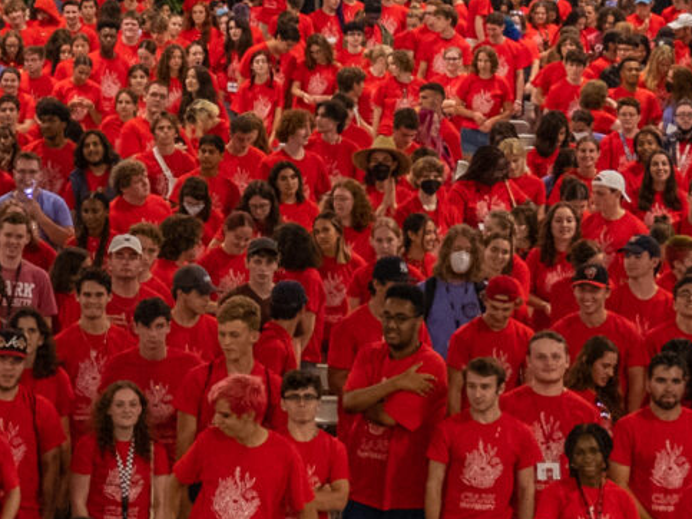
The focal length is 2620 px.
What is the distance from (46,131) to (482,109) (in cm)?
502

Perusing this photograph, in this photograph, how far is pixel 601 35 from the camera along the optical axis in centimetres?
1981

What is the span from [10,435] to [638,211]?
17.5ft

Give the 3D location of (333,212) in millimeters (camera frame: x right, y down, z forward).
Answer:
(-64, -201, 11446)

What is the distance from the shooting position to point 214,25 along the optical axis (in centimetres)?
1987

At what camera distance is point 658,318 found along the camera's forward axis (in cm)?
1063

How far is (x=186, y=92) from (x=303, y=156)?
85.2 inches

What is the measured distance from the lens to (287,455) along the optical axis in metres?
8.71

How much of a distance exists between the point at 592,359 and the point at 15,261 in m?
2.28

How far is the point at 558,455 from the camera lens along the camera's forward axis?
9.35 meters

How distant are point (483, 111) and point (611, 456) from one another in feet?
28.2

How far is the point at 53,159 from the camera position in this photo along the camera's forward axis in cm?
1327

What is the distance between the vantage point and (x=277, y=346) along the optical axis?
9764mm

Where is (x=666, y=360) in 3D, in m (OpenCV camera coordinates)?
(1.08, 0.35, 9.21)

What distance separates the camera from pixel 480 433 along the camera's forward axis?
362 inches

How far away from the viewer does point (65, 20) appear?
64.9 feet

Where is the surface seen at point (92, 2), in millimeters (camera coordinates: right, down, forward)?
(-2055, -2089, 21219)
